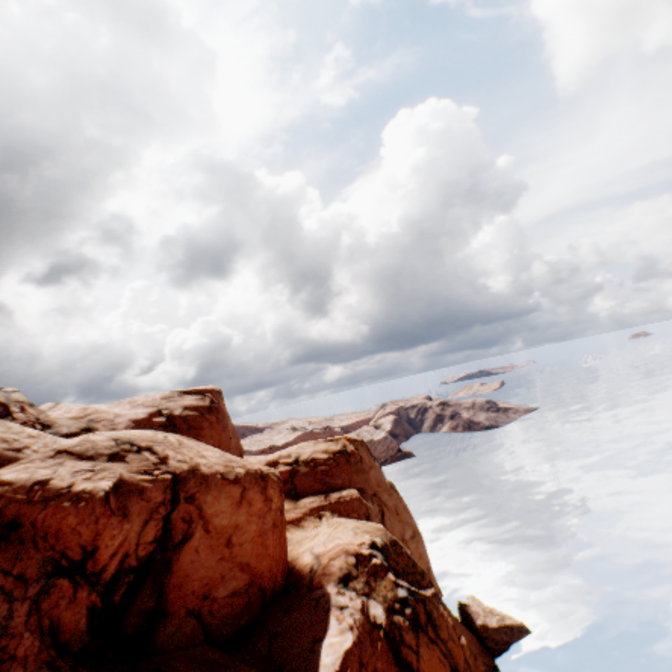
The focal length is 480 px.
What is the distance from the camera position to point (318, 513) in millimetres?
45231

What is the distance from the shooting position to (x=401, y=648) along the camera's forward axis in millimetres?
26840

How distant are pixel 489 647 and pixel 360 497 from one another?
53.3ft

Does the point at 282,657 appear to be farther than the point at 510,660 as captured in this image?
No

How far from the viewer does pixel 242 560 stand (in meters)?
29.1

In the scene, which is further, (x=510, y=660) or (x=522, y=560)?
(x=522, y=560)

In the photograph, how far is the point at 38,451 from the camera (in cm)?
2678

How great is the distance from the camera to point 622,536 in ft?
195

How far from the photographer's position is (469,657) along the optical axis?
1295 inches

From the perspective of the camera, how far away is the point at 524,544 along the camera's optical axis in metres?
63.3

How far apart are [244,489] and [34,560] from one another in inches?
478

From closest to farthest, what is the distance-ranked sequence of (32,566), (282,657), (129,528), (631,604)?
(32,566)
(129,528)
(282,657)
(631,604)

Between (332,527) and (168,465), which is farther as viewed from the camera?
(332,527)

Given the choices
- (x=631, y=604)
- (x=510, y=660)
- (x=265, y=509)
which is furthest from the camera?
(x=631, y=604)

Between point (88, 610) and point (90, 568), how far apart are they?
1.76 m

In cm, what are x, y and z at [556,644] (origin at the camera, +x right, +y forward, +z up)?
(1879, 4287, -2653)

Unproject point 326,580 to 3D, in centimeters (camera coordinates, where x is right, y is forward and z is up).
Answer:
(-68, 2994, -1500)

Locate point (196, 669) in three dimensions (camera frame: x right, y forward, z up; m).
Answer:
(-6.11, 21.08, -14.47)

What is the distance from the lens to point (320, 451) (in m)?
52.6

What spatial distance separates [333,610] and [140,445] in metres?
14.6

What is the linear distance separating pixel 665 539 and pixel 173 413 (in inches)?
2205

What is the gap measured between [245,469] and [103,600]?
36.0 ft

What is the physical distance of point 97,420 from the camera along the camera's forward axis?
33010 mm
